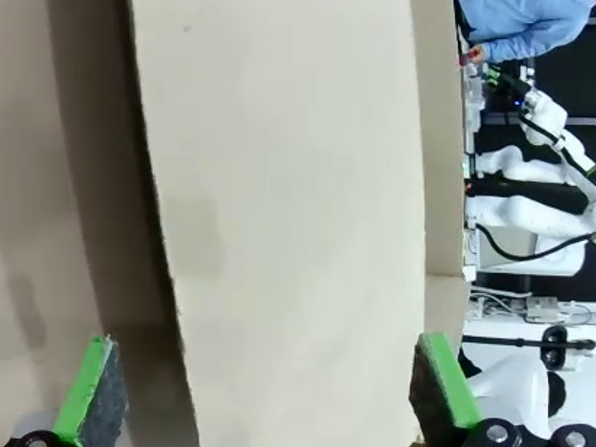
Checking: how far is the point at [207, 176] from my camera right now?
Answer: Approx. 7 in
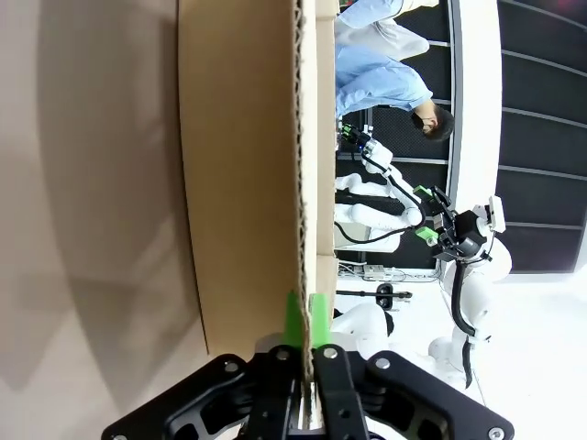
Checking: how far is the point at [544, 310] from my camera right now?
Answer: Approx. 155 in
